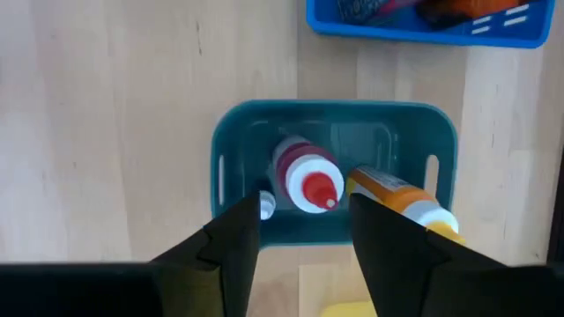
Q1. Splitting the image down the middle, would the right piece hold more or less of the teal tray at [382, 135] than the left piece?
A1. more

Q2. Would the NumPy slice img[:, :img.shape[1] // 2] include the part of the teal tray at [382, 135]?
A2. no

